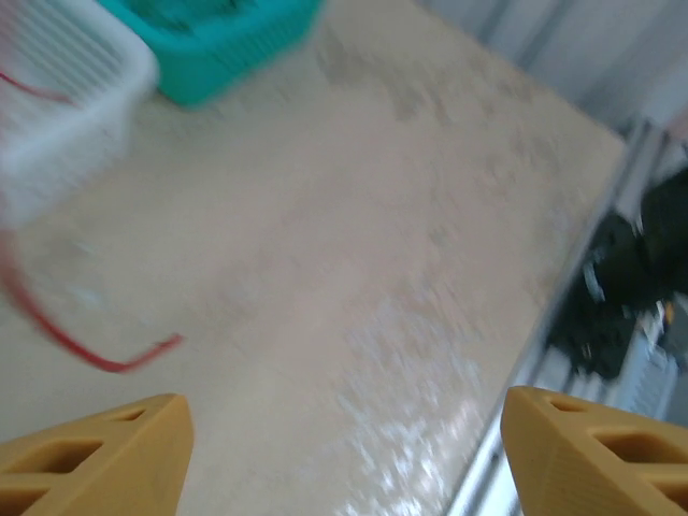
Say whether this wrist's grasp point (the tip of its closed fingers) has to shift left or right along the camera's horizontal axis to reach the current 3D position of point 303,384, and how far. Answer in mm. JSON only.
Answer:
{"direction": "left", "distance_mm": 28}

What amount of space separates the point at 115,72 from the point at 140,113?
8.0cm

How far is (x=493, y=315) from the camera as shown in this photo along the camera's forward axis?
38.4 centimetres

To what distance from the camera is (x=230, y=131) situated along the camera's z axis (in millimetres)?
414

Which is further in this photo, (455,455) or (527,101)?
(527,101)

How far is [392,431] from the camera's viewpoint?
31.8 centimetres

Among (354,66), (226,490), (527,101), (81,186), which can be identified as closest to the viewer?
(226,490)

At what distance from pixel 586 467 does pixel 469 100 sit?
0.521m

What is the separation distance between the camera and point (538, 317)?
1.293ft

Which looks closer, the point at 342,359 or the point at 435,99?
the point at 342,359

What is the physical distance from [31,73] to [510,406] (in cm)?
47.7

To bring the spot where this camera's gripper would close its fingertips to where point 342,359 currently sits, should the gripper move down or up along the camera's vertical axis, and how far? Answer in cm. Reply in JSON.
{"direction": "down", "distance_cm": 4.9}

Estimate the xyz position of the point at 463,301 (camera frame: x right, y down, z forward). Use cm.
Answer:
(11.4, 4.2, 38.4)

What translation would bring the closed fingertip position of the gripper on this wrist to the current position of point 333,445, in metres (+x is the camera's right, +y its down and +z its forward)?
(-0.005, 0.105, 0.211)

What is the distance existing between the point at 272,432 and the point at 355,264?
15.5cm

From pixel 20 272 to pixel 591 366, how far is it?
478 millimetres

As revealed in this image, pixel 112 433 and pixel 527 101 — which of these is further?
pixel 527 101

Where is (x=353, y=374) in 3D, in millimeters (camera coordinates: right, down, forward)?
(11, 94, 331)

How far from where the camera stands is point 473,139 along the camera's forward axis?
1.596 feet

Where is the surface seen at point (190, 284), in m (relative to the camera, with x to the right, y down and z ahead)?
(-0.119, 0.023, 0.336)

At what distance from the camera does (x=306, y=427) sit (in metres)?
0.306

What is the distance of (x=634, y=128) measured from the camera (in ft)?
1.877

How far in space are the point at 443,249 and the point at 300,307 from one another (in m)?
0.153

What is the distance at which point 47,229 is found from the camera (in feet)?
1.083

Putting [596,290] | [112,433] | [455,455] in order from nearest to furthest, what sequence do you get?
[112,433]
[455,455]
[596,290]

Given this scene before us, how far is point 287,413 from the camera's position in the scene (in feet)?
1.008

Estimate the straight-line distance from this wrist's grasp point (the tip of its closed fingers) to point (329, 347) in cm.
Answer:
24.7
